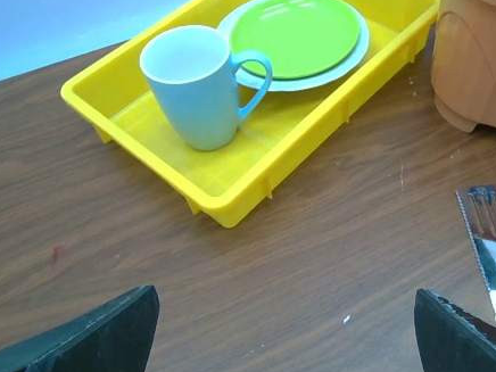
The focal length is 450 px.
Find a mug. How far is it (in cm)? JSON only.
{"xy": [189, 65], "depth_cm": 42.5}
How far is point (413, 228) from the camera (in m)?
0.417
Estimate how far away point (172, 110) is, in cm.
42.0
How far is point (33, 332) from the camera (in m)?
0.384
